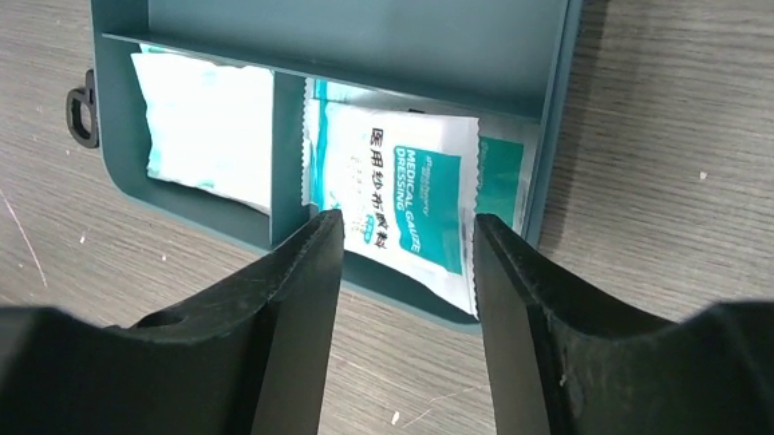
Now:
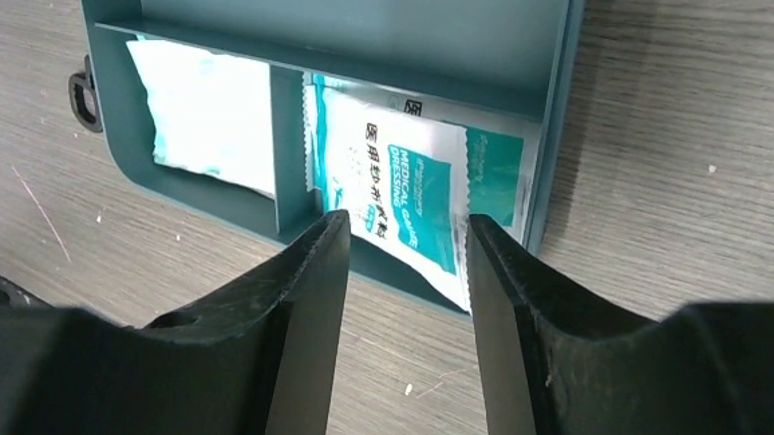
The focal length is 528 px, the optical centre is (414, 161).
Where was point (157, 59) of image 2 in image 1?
[160, 72]
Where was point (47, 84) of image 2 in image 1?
[44, 101]
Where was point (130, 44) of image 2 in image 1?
[135, 57]
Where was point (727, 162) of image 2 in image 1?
[717, 169]
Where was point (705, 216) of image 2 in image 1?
[697, 223]
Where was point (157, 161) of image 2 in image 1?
[150, 175]
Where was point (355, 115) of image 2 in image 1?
[359, 124]
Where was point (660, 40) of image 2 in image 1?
[651, 51]
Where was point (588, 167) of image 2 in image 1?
[583, 177]
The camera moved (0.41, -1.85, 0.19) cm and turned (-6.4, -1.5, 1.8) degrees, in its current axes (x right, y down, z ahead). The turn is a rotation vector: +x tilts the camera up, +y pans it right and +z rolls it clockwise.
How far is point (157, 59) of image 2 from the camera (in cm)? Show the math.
In image 1: (160, 72)
Lens distortion: small
With the camera's turn undone = (160, 72) rotated by (6.4, 1.5, -1.8) degrees = (167, 19)
Parallax in y = 19 - 59 = -40 px
Pixels from centre = 19 - 161 = -142 px
Depth = (focal length * move down - pixels from centre * move ahead) / parallax = (528 * (-1.85) - (-142) * 0.19) / (-40) = (-976.8 - (-26.98)) / (-40) = -949.82 / (-40) = 23.7 cm
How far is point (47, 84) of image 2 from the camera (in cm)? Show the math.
In image 1: (44, 101)
Lens distortion: small
With the camera's turn undone = (44, 101) rotated by (6.4, 1.5, -1.8) degrees = (55, 53)
Parallax in y = 53 - 84 = -31 px
Pixels from centre = 53 - 161 = -108 px
Depth = (focal length * move down - pixels from centre * move ahead) / parallax = (528 * (-1.85) - (-108) * 0.19) / (-31) = (-976.8 - (-20.52)) / (-31) = -956.28 / (-31) = 30.8 cm
